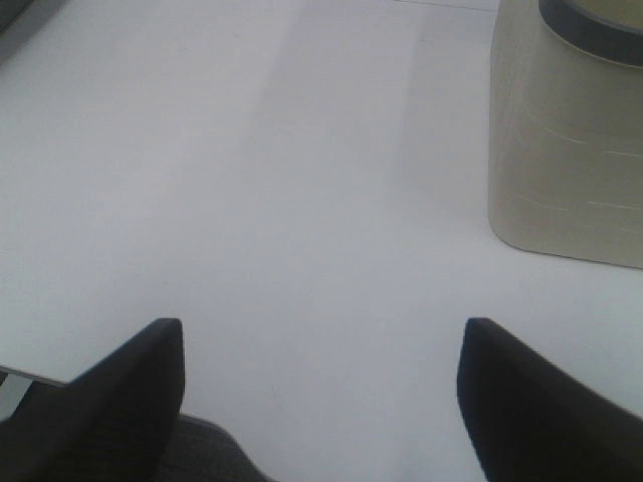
How much is the distance from the white table located at x=251, y=182 to the beige basket located at x=563, y=151?

About 27.3 cm

How much is the distance from point x=219, y=87 to point x=258, y=429?

About 37.9 cm

How much is the distance from point x=403, y=137 to point x=520, y=62?

About 17.7 cm

How much is the distance from point x=157, y=218 to point x=464, y=267?

About 27.4 cm

I'd like the distance from the camera to the beige basket located at x=563, y=151.

About 32.3 cm

Pick the nearer of point x=258, y=429 and the white table located at x=251, y=182.

Point x=258, y=429

Which is farther from the spot the photo was taken from, point x=520, y=62 or point x=219, y=87?

Point x=219, y=87

